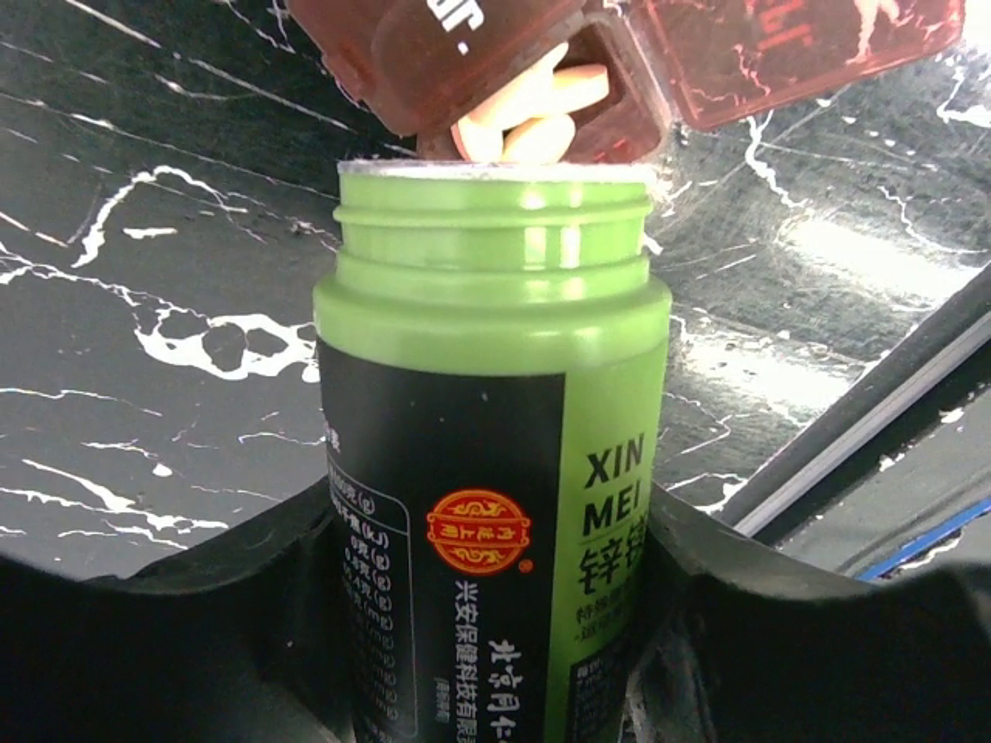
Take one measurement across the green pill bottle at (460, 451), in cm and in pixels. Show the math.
True span ≈ 4.5 cm
Edge pixels: (327, 451), (654, 451)
Span in pixels = 654 - 327 = 327 px
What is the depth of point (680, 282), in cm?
15.3
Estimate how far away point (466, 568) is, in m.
0.076
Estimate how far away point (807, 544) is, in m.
0.255
